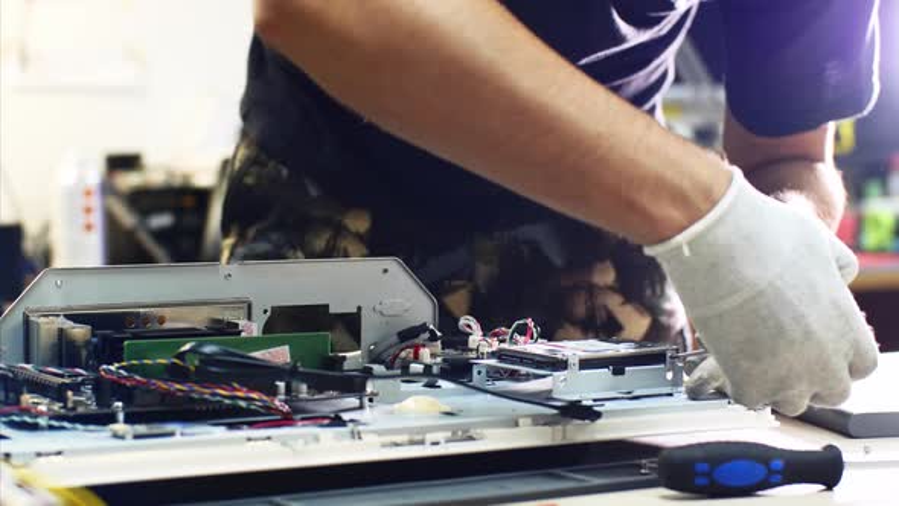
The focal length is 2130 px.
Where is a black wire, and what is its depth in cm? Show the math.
Position in the image: (352, 380)
Opposite edges: (175, 355), (599, 413)
Size in pixels = √((599 − 175)² + (413 − 355)²) = 428 px
Real size ≈ 26.3 cm
Distance from the camera = focal length × real size / size in pixels = 2130 × 26.3 / 428 = 130.9 cm
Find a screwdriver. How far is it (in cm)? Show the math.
Position in the image: (745, 468)
Opposite edges: (657, 471), (843, 465)
Size in pixels = √((843 − 657)² + (471 − 465)²) = 186 px
Real size ≈ 11.1 cm
Distance from the camera = focal length × real size / size in pixels = 2130 × 11.1 / 186 = 127.1 cm
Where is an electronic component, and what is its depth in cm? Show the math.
Position in the image: (584, 354)
Opposite edges: (497, 355), (668, 354)
Size in pixels = √((668 − 497)² + (355 − 354)²) = 171 px
Real size ≈ 11.4 cm
Distance from the camera = focal length × real size / size in pixels = 2130 × 11.4 / 171 = 142.0 cm
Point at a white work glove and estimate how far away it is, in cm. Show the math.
Position in the image: (770, 302)
Opposite edges: (712, 211), (831, 403)
Size in pixels = √((831 − 712)² + (403 − 211)²) = 226 px
Real size ≈ 14.7 cm
Distance from the camera = focal length × real size / size in pixels = 2130 × 14.7 / 226 = 138.5 cm
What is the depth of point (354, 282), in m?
1.505
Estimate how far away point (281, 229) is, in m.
1.836
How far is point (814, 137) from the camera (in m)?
2.062
